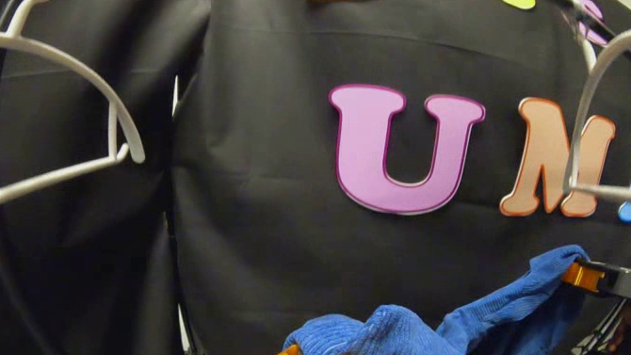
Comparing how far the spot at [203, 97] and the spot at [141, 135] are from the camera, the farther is the spot at [203, 97].
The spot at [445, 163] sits 58.2 cm from the camera.
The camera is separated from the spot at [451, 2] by 50.6 cm.
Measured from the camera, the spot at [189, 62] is 53.7 cm away.
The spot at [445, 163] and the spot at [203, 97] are 51.8 cm apart.
